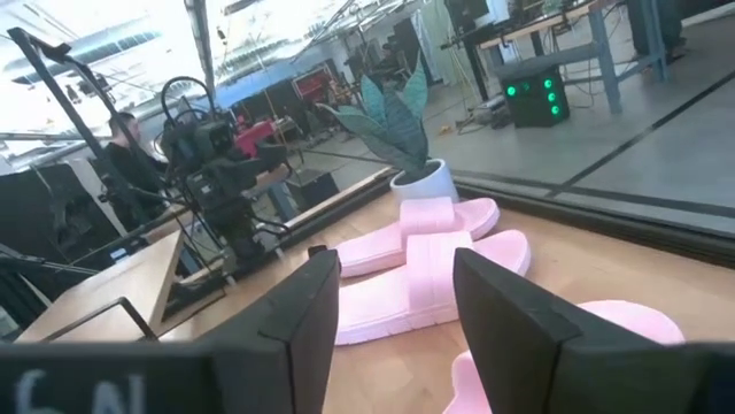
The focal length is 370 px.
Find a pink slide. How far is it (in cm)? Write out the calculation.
Pixel: (399, 303)
Edges: (418, 236), (439, 323)
Size in the image = sqrt((439 - 418)**2 + (323 - 236)**2) = 89 px
Actual size ~ 9.4 cm
Distance from the camera = focal length * actual size / size in the image = 370 * 9.4 / 89 = 39.1 cm
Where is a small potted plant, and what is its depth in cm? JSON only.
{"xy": [388, 125], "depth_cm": 54.4}
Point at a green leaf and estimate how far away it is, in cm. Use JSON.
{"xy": [417, 90], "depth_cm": 56.6}
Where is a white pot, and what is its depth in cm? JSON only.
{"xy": [432, 188], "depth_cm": 56.2}
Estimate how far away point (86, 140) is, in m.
1.85
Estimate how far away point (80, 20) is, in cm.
360.2
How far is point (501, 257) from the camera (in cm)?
37.9
